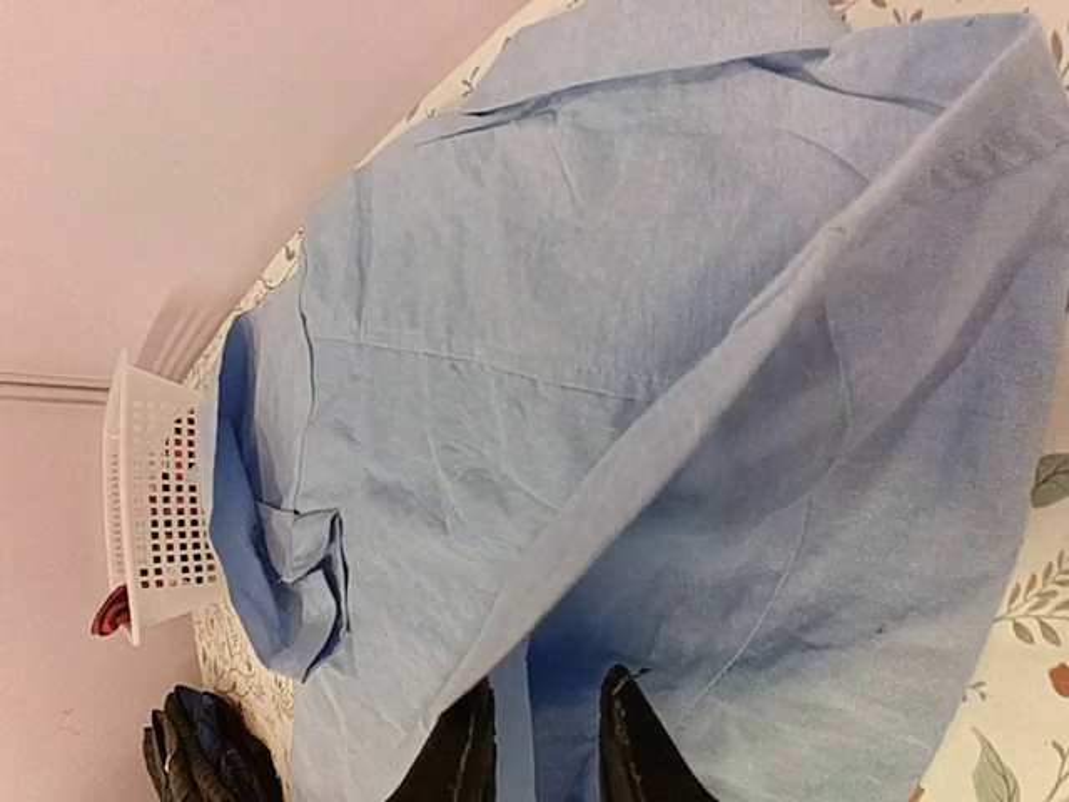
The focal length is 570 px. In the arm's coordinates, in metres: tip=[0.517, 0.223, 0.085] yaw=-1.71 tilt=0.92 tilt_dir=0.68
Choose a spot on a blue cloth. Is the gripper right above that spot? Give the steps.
Blue cloth: pixel (655, 368)
Where the gripper would land: (715, 613)
Error right in the picture ≈ -0.015 m
Error up in the picture ≈ 0.069 m
Picture right, in the arm's axes = (cos(yaw), sin(yaw)) = (cos(-1.71), sin(-1.71)) = (-0.139, -0.990)
Picture up, in the arm's axes = (-sin(yaw), cos(yaw)) = (0.990, -0.139)
Move = error right × picture right + error up × picture up = -0.015 × (-0.139, -0.990) + 0.069 × (0.990, -0.139) = (0.070, 0.005) m
Target = tip + move = (0.517, 0.223) + (0.070, 0.005) = (0.587, 0.228) m
Distance to move = √(0.070² + 0.005²) = 0.070 m
Lined up (within 0.02 m)? 0.070 ≥ 0.02, so no
